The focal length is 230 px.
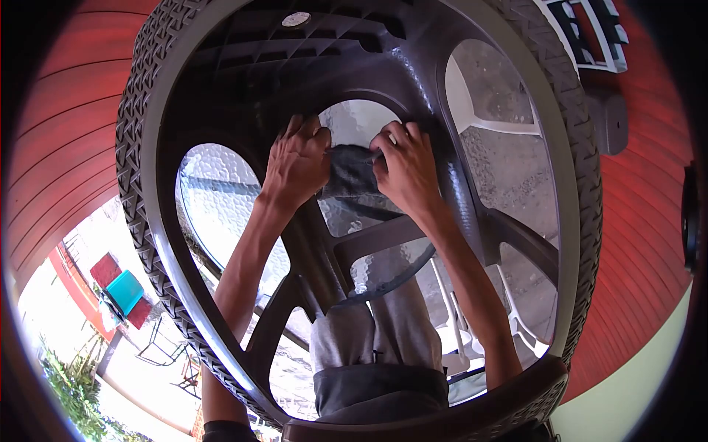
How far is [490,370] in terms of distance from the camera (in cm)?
24.5

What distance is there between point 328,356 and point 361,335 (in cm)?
9.9

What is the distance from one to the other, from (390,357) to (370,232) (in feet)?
0.940

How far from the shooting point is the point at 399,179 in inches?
11.57

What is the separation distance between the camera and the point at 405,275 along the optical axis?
19.84 inches

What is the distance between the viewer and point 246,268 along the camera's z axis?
257mm

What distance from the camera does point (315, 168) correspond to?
280 mm

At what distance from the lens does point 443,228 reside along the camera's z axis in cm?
29.1

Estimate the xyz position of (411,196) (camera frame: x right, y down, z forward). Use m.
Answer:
(0.075, -0.030, 0.292)

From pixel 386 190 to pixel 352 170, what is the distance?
0.278ft

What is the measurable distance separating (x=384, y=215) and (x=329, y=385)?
40.8cm

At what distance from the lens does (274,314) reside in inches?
10.84

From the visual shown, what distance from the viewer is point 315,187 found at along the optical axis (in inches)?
11.43

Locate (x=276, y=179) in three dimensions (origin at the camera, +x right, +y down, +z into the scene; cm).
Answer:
(-9.7, -4.9, 26.8)

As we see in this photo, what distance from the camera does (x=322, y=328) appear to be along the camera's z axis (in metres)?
0.519

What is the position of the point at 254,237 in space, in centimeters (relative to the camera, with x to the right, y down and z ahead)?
(-12.5, 2.3, 26.1)
